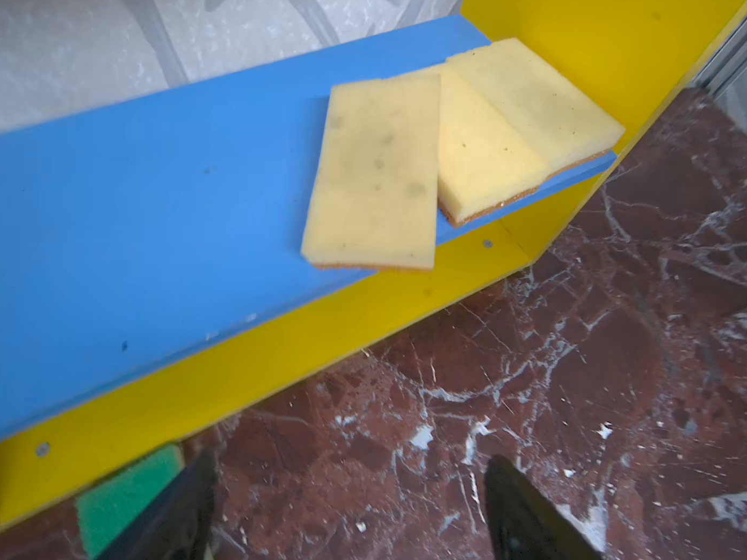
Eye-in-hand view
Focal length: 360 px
[request] A horizontal line sweeps down the photo from the top edge. Which of the pale yellow rectangular foam sponge at (370, 226) or the green sponge at (112, 504) does it touch first?
A: the pale yellow rectangular foam sponge B: the green sponge
[reply] A
[request] From the camera's view, a person staring at the pale yellow rectangular foam sponge at (370, 226) hears 'look at the green sponge at (112, 504)'. Which way do they turn, left or right?
A: right B: left
[reply] B
[request] With only leftward moves allowed in the camera's view, which of the green sponge at (112, 504) or the pale yellow rectangular foam sponge at (370, 226) should be moved to close the gap between them?
A: the green sponge B: the pale yellow rectangular foam sponge
[reply] B
